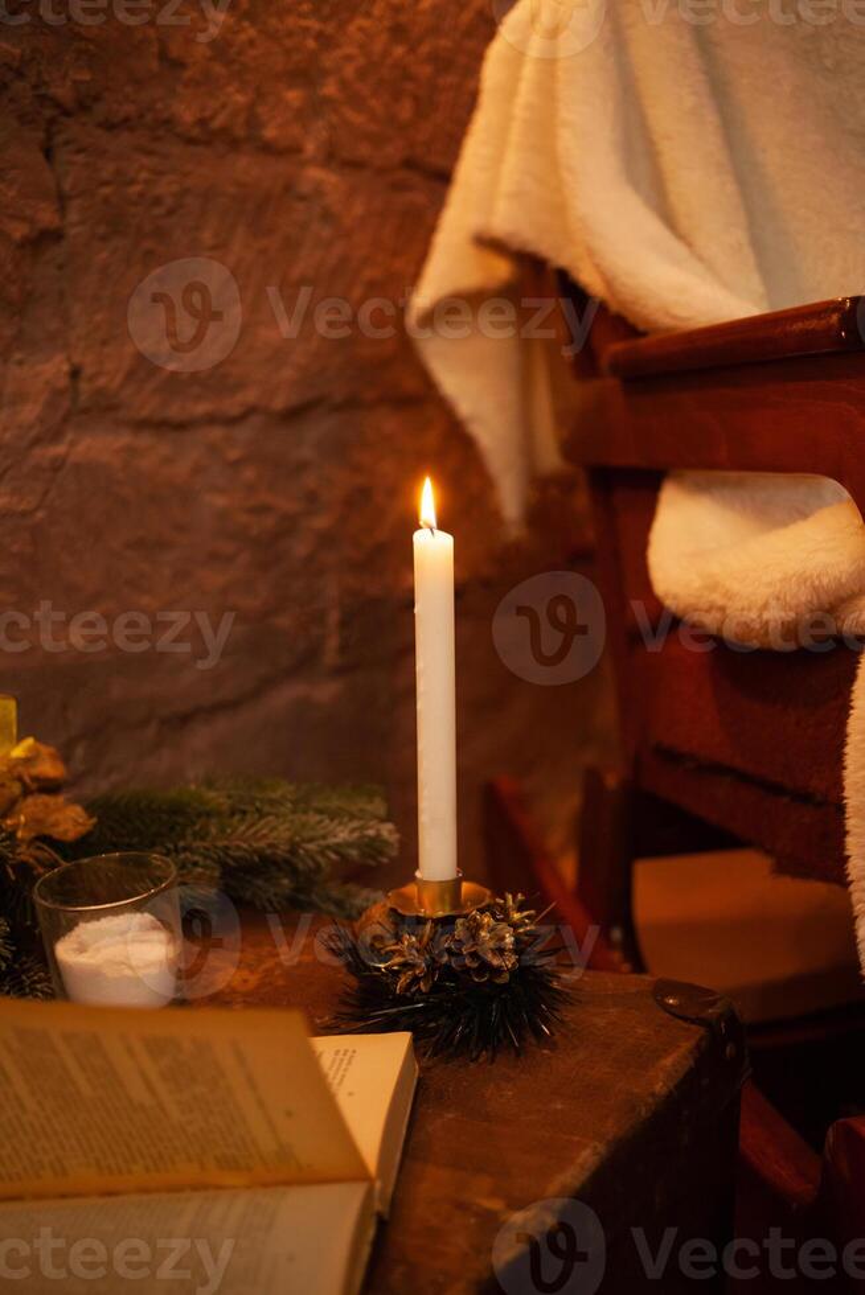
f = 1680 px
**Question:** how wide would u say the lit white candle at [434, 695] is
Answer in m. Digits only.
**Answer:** 0.020

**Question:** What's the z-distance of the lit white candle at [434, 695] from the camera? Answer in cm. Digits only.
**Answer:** 92.7

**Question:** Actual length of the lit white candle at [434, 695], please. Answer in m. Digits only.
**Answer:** 0.220

